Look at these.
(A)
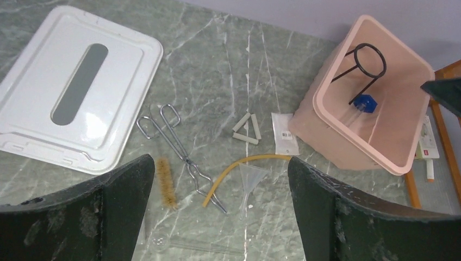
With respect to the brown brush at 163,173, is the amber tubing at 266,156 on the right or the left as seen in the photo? Right
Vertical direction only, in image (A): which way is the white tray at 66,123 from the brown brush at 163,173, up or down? Up
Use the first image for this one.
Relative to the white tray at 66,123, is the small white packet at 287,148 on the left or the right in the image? Right
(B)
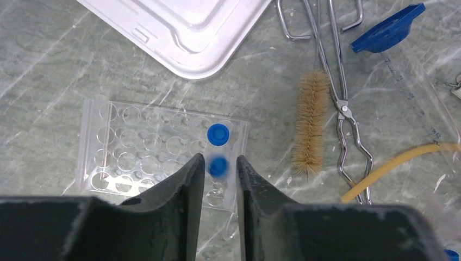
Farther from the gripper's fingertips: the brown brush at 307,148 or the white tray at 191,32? The white tray
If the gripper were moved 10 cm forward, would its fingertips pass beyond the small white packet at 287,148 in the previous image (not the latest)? No
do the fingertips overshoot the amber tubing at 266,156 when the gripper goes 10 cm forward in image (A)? No
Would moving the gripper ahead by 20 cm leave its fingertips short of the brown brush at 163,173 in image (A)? No
